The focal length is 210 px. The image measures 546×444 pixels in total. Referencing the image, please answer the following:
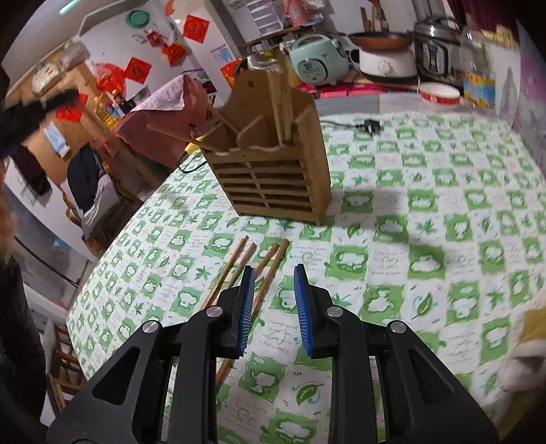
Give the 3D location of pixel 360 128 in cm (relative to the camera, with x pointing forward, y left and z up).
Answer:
(39.4, -18.7, 19.4)

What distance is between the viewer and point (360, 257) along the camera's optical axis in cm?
21.7

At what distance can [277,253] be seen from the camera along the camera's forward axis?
0.838ft

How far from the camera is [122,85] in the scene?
5.184 ft

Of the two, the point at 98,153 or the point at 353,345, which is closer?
the point at 353,345

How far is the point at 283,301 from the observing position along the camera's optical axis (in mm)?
215

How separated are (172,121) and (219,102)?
1226 mm

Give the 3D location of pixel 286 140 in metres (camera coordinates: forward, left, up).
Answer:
(0.195, -0.013, 0.077)

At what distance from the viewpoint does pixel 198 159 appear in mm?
597

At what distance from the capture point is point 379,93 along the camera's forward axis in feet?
1.754

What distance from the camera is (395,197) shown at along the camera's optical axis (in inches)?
9.81

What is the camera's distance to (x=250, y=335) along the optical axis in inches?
7.82

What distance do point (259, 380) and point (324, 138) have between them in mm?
431

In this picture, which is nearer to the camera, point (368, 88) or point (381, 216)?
point (381, 216)

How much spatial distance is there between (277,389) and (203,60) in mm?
2837

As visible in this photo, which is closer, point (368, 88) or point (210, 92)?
point (368, 88)

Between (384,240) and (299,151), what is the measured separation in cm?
13.8
